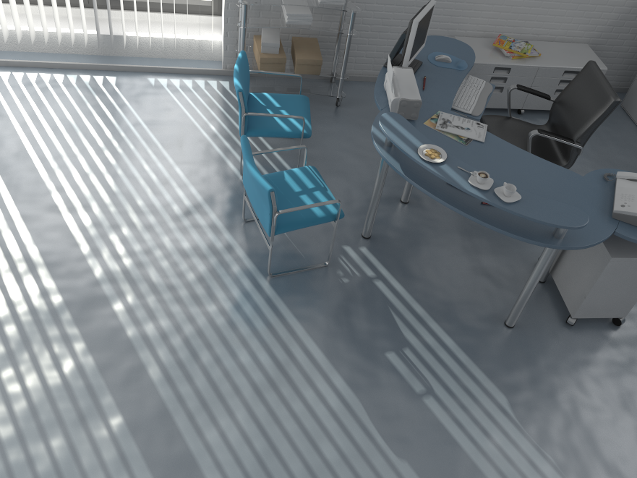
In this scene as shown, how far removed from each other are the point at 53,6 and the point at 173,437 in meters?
3.52

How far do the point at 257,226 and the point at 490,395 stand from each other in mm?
1753

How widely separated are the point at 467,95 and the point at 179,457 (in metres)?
2.86

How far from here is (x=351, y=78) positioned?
555 cm

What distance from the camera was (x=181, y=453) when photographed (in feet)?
9.96

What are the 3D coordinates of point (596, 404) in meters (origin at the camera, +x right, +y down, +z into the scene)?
(1.52, 0.91, 3.53)

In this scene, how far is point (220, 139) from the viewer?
4.75 meters

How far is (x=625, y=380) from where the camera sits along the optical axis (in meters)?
3.67

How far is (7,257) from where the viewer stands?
147 inches

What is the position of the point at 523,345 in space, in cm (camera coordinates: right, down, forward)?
(120, 62, 375)

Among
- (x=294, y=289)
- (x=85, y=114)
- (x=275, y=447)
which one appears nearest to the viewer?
(x=275, y=447)

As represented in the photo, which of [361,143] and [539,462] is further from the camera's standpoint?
[361,143]

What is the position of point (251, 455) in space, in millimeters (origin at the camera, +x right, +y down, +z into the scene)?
(-320, 1032, 3072)

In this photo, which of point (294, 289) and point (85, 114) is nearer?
point (294, 289)

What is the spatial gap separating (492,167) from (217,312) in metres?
1.77

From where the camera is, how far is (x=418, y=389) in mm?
3449

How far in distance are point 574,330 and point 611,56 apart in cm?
311

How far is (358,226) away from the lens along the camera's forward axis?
4.28m

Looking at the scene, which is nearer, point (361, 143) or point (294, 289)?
point (294, 289)

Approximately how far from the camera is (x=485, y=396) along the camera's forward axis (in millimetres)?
3472

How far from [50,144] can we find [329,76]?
2125 mm

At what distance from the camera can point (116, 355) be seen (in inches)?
132

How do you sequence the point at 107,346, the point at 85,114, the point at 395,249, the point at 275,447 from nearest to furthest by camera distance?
the point at 275,447 < the point at 107,346 < the point at 395,249 < the point at 85,114
